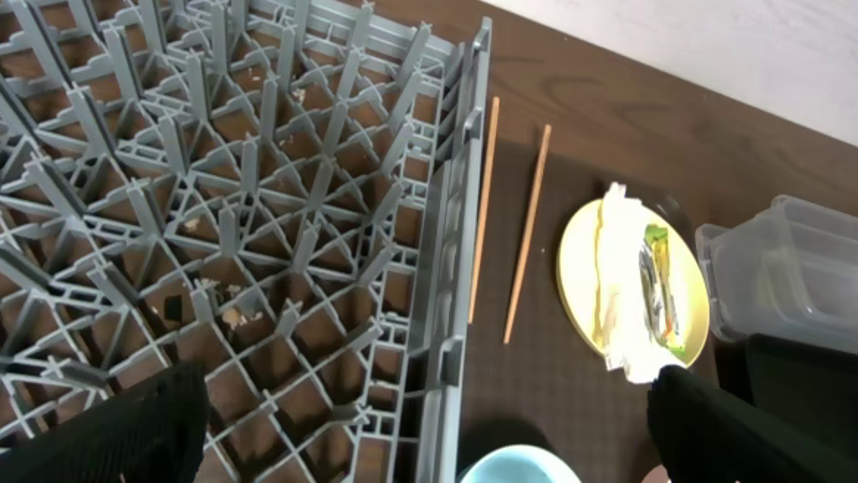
Would cropping away the left half of this picture keep the part of the white napkin located at (637, 355) in view? -> yes
Where would you grab the yellow plate located at (579, 242), its left or right side, to pull it in toward the middle of the image? -> left
